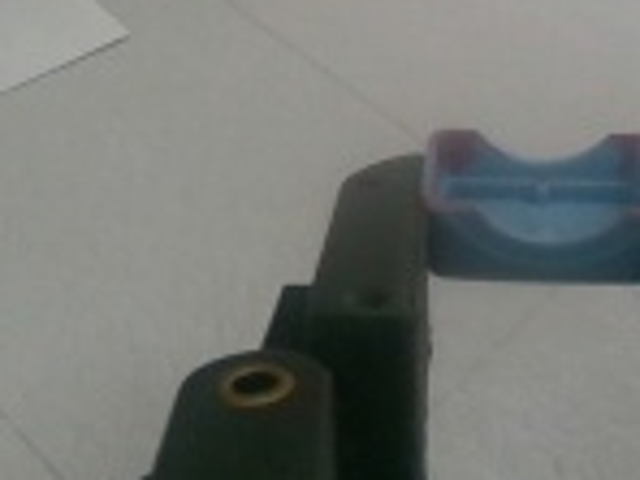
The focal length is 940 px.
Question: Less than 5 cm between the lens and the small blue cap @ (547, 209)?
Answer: no

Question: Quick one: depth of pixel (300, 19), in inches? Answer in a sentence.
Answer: The camera is separated from pixel (300, 19) by 8.4 in.

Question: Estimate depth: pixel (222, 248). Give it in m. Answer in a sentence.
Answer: The distance between the lens and pixel (222, 248) is 0.170 m.

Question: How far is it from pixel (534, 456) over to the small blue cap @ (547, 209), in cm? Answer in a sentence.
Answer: As the crow flies, pixel (534, 456) to the small blue cap @ (547, 209) is 7.8 cm.

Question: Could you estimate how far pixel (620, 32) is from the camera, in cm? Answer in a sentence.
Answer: From the viewpoint of this photo, pixel (620, 32) is 21.9 cm away.

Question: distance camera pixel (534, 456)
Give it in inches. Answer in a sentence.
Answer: The depth of pixel (534, 456) is 5.8 in.

